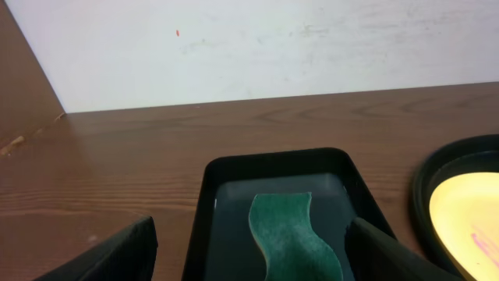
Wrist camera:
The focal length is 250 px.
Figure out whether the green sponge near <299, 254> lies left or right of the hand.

Should be right.

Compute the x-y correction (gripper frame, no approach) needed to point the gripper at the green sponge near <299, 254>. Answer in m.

The gripper should go 0.04 metres right and 0.12 metres down.

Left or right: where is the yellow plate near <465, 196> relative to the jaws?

The yellow plate near <465, 196>? right.

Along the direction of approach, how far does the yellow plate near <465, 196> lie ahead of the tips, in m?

0.16 metres from the fingertips.

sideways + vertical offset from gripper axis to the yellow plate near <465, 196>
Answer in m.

To line the gripper up with the yellow plate near <465, 196> in its own frame, it should move 0.24 metres right and 0.11 metres down.

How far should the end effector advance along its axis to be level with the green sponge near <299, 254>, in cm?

Roughly 9 centimetres ahead of the tips.

